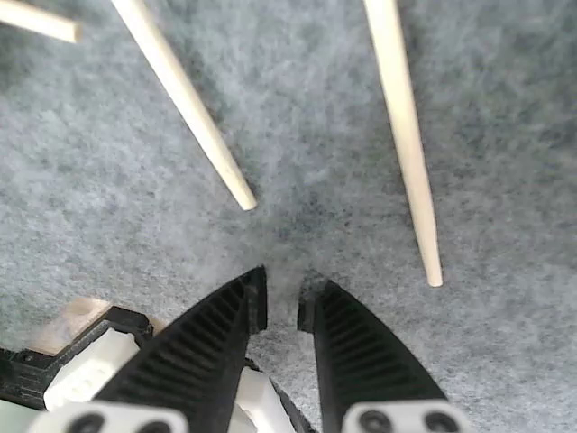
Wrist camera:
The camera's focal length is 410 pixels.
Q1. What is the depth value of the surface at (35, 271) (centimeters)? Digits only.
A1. 15.4

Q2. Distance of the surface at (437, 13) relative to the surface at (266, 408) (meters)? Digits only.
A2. 0.147

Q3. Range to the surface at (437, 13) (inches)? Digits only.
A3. 3.3

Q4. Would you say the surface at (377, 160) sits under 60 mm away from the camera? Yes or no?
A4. No.

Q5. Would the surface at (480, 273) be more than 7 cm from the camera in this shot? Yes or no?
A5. Yes.

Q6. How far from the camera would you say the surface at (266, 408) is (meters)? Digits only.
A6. 0.162

